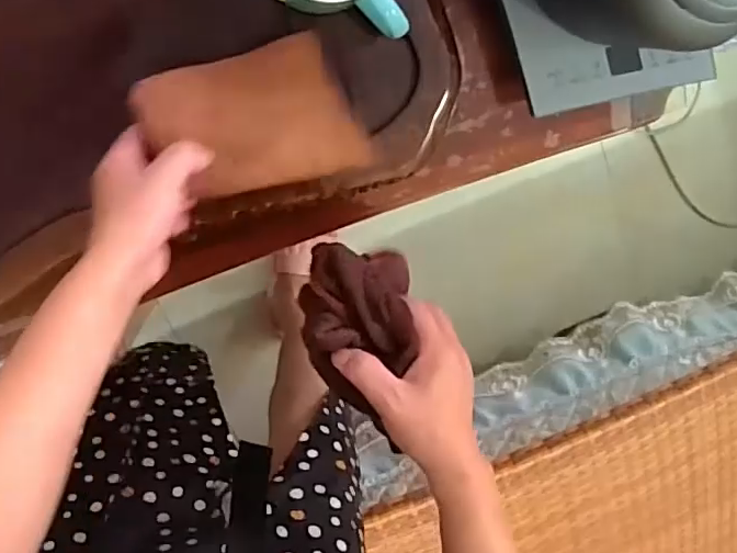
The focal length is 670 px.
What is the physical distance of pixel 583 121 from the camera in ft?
1.986

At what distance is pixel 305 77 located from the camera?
1.585ft

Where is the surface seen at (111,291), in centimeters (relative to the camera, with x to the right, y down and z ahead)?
(-14.4, 0.7, 36.0)

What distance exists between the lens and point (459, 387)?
444mm

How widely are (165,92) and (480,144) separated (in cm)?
29.0

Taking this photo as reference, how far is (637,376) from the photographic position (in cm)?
90.2

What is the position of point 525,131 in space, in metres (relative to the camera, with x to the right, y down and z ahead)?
(0.148, -0.134, 0.598)

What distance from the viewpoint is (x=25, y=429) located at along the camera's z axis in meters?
0.300

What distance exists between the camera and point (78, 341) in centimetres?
34.1

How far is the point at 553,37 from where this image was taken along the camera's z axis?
0.526m

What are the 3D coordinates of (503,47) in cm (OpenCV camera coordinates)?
(13.9, -22.3, 62.2)

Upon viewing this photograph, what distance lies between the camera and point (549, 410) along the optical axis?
90.0 cm

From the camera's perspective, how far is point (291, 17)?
49.3 centimetres
